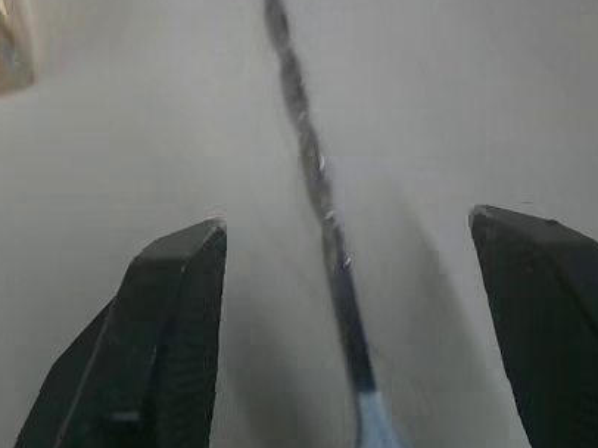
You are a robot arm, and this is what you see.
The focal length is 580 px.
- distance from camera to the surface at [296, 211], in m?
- I'd say 0.128 meters.
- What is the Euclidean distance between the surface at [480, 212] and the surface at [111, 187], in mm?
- That's roughly 78 millimeters.
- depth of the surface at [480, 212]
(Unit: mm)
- Estimated at 96 millimeters.
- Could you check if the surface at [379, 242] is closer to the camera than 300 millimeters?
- Yes
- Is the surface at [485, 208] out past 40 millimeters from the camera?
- Yes
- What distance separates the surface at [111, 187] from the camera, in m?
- 0.128 meters from the camera.
